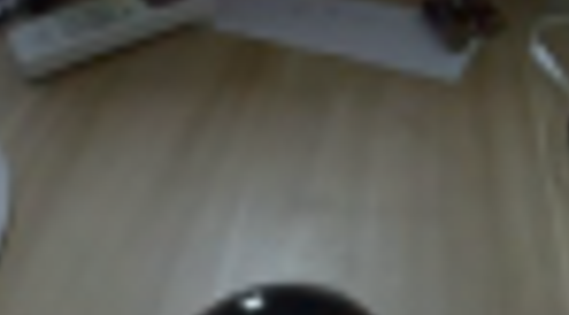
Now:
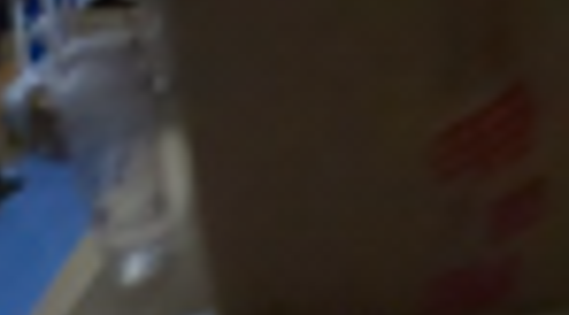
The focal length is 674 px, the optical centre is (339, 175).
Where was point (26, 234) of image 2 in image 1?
hidden
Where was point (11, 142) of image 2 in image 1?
out of view
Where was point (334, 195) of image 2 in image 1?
out of view
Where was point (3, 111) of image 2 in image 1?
out of view
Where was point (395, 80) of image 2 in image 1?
out of view
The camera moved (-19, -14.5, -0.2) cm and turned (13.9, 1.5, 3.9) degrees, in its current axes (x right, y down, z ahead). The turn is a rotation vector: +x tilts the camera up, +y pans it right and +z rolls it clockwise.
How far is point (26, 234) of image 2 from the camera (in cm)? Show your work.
Same point in image 1: hidden, so can't triangulate
Depth by eye: about 214.6 cm
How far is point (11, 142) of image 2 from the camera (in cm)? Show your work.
Same point in image 1: out of view, so can't triangulate
Depth by eye: about 275.5 cm
